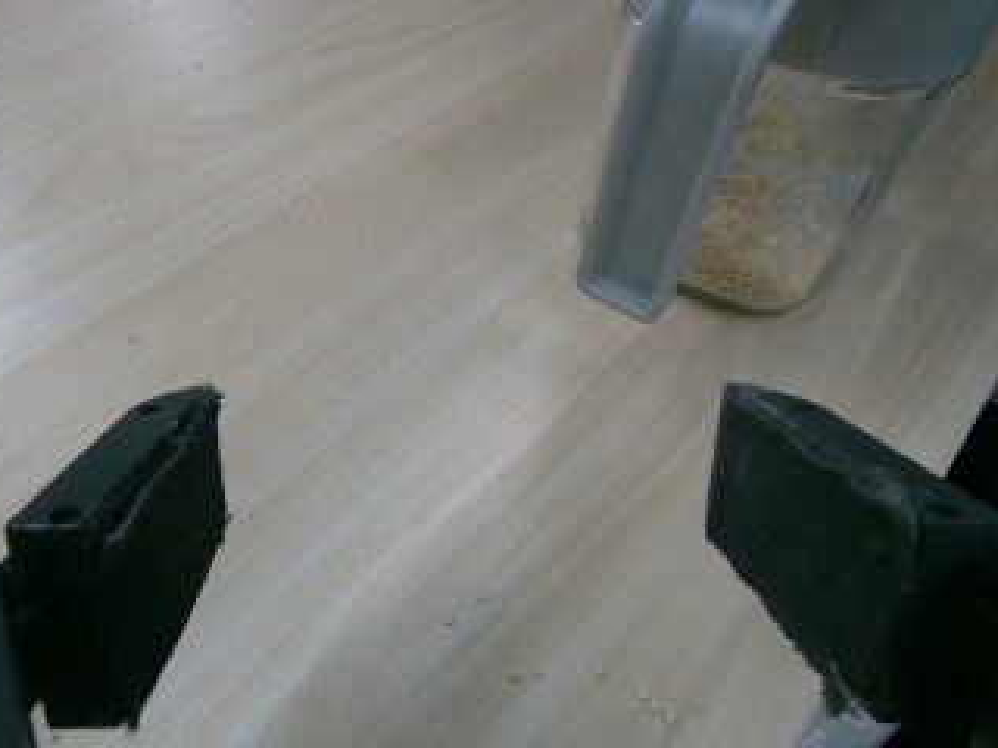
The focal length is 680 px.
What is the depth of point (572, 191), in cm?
22.5
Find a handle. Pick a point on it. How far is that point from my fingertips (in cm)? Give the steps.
Where the fingertips would meet: pixel (472, 419), depth ≈ 11.4 cm
Handle: pixel (703, 54), depth ≈ 12.2 cm
Forward = object depth - fingertip depth = 12.2 - 11.4 = 0.8 cm
Right of the fingertips ≈ 4.3 cm
Down from the fingertips ≈ -6.6 cm
Total distance = √(forward² + right² + down²) = √(0.8² + 4.3² + (-6.6)²) = 7.9 cm
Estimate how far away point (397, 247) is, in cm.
20.9
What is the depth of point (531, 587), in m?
0.142
